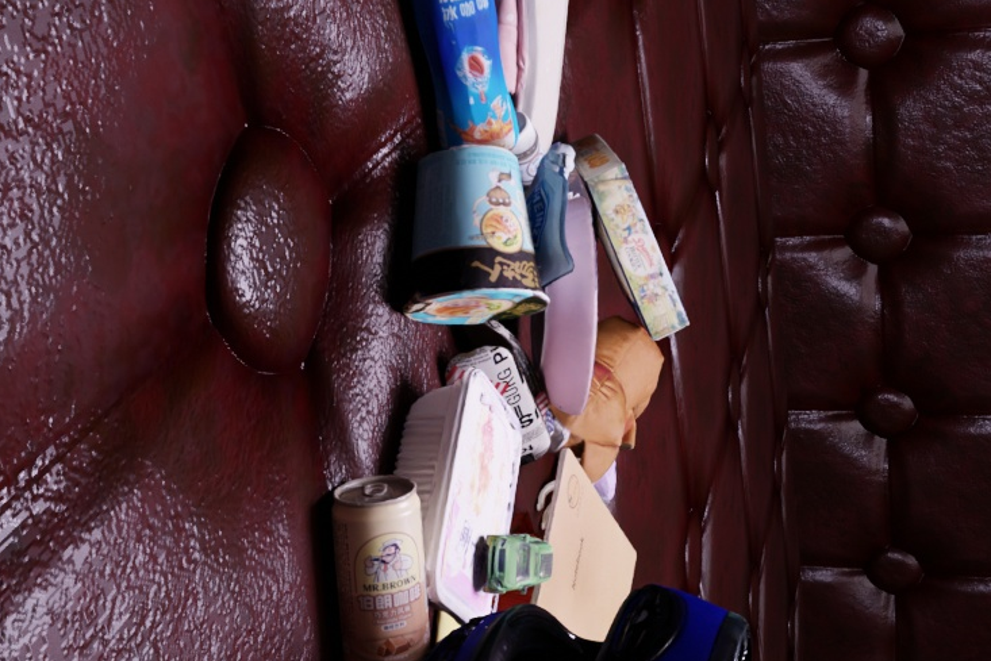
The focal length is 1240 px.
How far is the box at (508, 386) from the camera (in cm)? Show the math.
Edge pixels: (462, 334), (536, 460)
Real size ≈ 12.5 cm
Size in the image = √((536 - 462)² + (460 - 334)²) = 146 px
Depth = focal length · real size / size in the image = 1240 · 12.5 / 146 = 106.2 cm
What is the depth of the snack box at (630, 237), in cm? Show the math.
Edge pixels: (584, 137), (669, 337)
Real size ≈ 22.4 cm
Size in the image = √((669 - 584)² + (337 - 137)²) = 217 px
Depth = focal length · real size / size in the image = 1240 · 22.4 / 217 = 128.0 cm
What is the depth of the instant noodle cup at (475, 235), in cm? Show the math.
Edge pixels: (475, 145), (475, 325)
Real size ≈ 13.7 cm
Size in the image = 325 - 145 = 180 px
Depth = focal length · real size / size in the image = 1240 · 13.7 / 180 = 94.4 cm
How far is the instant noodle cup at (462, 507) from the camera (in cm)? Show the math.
Edge pixels: (473, 369), (439, 606)
Real size ≈ 18.0 cm
Size in the image = √((473 - 439)² + (606 - 369)²) = 239 px
Depth = focal length · real size / size in the image = 1240 · 18.0 / 239 = 93.4 cm
